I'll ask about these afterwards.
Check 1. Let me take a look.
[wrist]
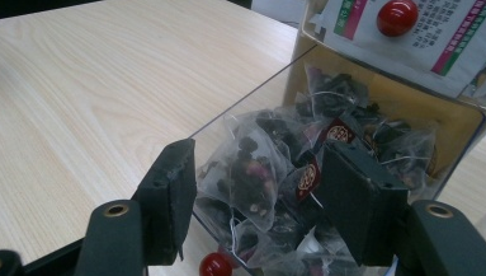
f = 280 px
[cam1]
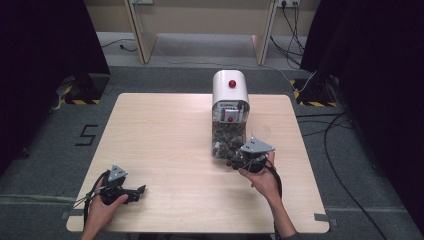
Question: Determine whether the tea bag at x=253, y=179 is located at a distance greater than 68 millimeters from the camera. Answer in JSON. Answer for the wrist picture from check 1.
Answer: {"answer": true}

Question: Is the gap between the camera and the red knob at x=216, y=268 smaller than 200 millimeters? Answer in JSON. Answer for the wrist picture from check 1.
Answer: {"answer": true}

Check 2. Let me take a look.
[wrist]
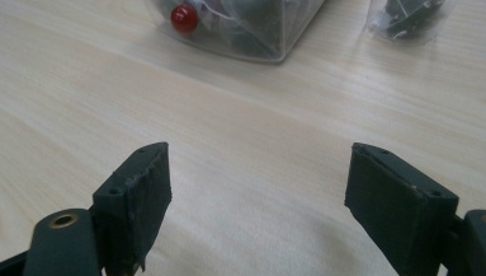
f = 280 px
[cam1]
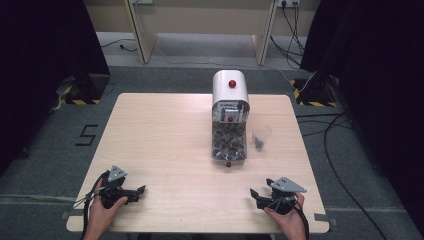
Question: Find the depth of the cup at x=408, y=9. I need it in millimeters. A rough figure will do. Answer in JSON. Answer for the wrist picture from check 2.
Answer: {"answer_mm": 181}

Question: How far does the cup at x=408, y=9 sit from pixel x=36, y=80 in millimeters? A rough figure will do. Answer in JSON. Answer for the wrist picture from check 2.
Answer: {"answer_mm": 261}

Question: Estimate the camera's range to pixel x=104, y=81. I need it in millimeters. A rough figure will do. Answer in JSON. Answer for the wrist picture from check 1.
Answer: {"answer_mm": 305}

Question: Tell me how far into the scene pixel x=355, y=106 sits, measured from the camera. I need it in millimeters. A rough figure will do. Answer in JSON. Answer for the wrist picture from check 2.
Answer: {"answer_mm": 164}

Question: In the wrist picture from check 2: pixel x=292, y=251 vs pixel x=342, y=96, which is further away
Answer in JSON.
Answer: {"answer": "pixel x=342, y=96"}

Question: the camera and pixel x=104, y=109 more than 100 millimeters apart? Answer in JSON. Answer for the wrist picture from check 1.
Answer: {"answer": true}

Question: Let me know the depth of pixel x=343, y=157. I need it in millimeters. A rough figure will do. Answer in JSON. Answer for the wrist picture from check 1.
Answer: {"answer_mm": 88}

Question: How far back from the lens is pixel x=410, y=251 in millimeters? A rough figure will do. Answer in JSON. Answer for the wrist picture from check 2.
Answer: {"answer_mm": 68}

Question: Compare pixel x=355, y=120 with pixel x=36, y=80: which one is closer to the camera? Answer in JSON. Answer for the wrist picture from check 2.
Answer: {"answer": "pixel x=355, y=120"}

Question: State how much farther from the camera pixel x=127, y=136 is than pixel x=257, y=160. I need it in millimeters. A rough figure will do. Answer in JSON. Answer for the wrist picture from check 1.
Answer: {"answer_mm": 87}

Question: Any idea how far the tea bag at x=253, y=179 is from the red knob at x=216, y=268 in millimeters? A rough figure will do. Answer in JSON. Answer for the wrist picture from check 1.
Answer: {"answer_mm": 51}

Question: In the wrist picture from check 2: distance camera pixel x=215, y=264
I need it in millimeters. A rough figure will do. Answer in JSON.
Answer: {"answer_mm": 113}

